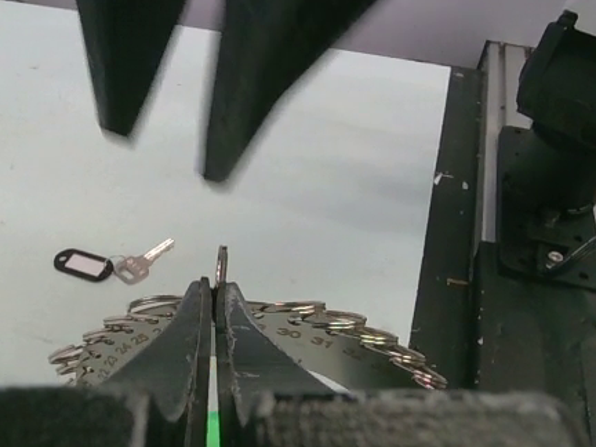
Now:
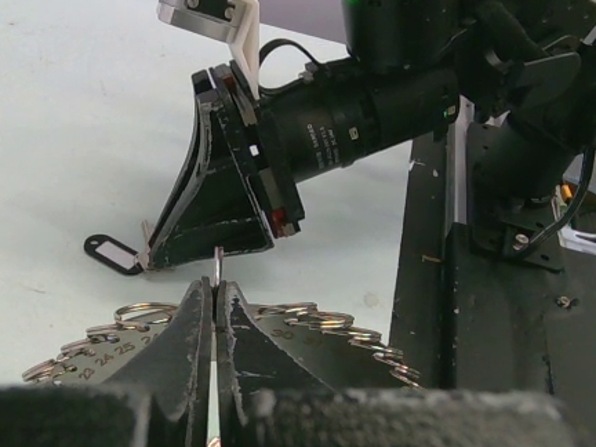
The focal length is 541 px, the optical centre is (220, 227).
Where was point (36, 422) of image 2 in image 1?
on the gripper
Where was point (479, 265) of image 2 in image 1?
[508, 287]
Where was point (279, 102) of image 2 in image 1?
moved
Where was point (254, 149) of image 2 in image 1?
moved
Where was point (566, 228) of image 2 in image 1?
out of view
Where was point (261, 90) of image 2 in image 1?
moved
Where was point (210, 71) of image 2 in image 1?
moved
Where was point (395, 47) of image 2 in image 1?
moved
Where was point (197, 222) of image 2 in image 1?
moved
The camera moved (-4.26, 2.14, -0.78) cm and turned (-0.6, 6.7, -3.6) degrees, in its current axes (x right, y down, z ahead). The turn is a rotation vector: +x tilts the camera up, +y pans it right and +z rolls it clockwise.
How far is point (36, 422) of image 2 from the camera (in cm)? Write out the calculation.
Match in image 1: it moves with the camera, so can't triangulate
Depth by eye ≈ 3.3 cm
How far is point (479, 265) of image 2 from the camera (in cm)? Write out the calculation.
Match in image 1: (508, 287)
Lens distortion: small
With the camera's turn undone = (508, 287) rotated by (0.6, -6.7, 3.6) degrees = (427, 293)
Shift in x = 427 - 479 = -52 px
Pixels from centre = 427 - 220 = 207 px
Depth = (focal length · move right - pixels from centre · move ahead) / shift = (541 · (-4.26) - 207 · (-0.78)) / (-52) = (-2304.66 - (-161.46)) / (-52) = -2143.2 / (-52) = 41.2 cm
